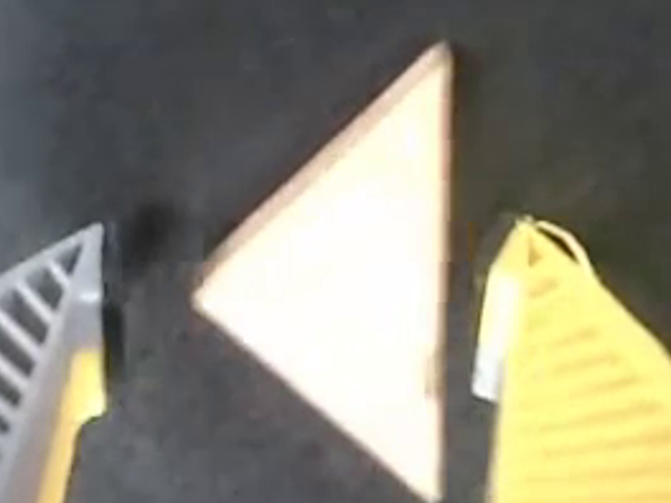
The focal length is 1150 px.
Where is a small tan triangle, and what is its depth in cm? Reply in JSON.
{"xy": [324, 283], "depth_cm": 12.0}
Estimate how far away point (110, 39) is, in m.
0.12
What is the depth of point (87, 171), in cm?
12.2
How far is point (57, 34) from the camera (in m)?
0.12
